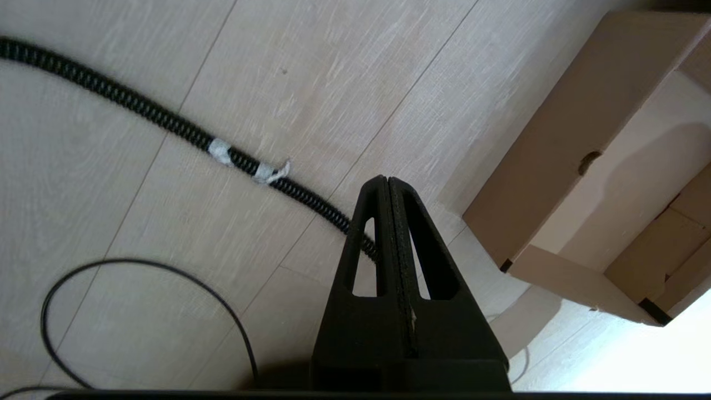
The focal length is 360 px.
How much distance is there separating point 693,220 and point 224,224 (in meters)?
0.661

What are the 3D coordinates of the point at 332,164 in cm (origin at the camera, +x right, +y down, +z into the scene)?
(-2.4, -5.1, 45.2)

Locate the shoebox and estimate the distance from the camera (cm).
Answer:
(555, 144), 40.4 cm

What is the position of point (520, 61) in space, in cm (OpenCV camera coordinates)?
(19.3, -16.4, 41.2)

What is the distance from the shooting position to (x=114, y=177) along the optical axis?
1.392ft

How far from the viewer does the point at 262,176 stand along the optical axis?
424 mm

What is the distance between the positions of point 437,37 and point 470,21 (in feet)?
0.124

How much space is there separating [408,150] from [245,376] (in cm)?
48.2

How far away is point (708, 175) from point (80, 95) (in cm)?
80.9

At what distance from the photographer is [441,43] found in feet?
1.289

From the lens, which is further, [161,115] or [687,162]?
[687,162]

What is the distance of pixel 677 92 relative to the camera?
459 mm

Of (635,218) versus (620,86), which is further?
(635,218)

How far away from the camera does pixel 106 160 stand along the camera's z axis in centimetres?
41.3

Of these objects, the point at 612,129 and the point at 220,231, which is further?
the point at 220,231

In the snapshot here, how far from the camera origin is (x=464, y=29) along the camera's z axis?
0.388 metres

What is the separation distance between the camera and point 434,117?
0.436 m

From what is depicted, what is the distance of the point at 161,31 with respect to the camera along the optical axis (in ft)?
1.165
